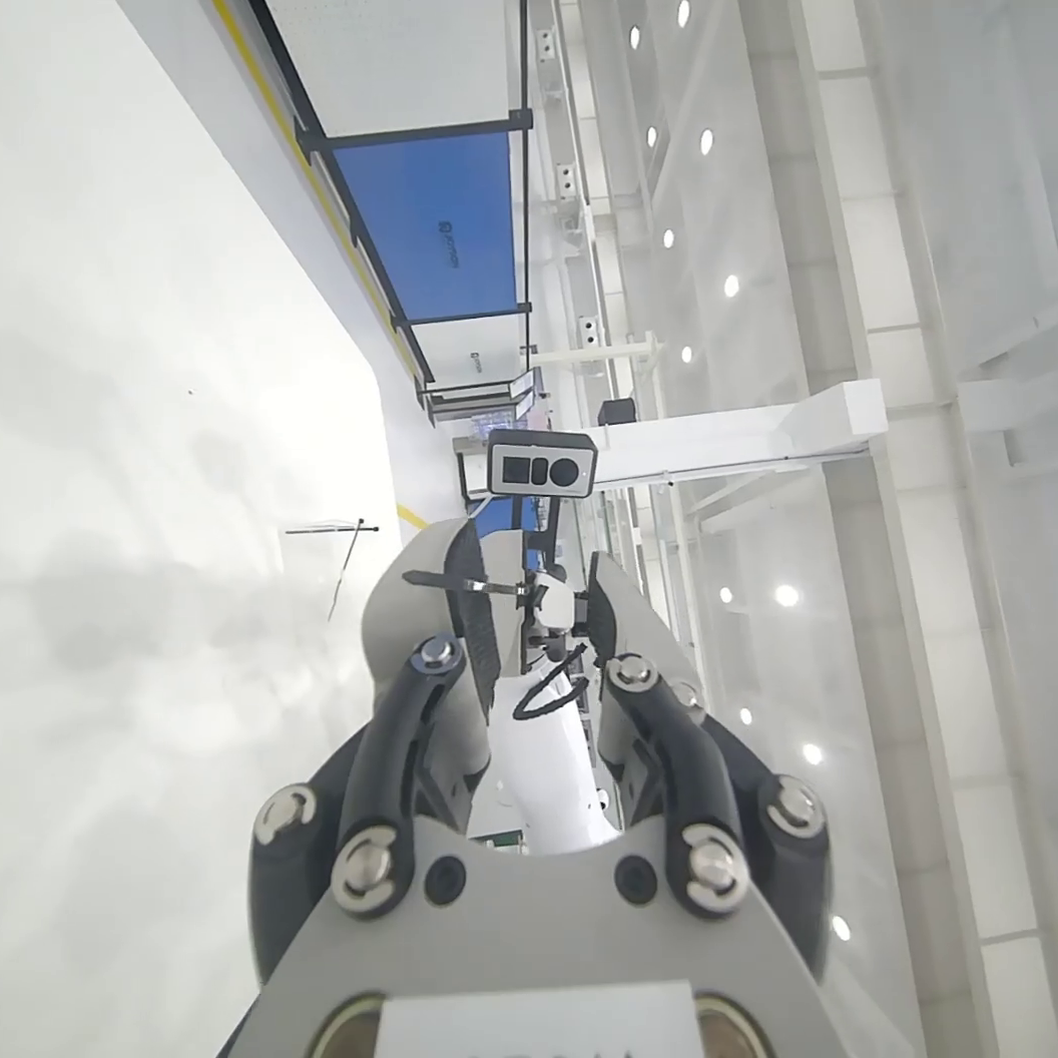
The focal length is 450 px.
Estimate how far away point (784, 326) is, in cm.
313.4
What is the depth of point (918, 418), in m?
2.48
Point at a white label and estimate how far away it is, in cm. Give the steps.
Location: (616, 1019)
Endpoints: (382, 1019), (695, 1019)
Apparent size = 695 − 382 = 313 px
Real size ≈ 3.3 cm
Depth = focal length × real size ÷ apparent size = 450 × 3.3 ÷ 313 = 4.7 cm
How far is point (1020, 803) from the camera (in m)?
2.22
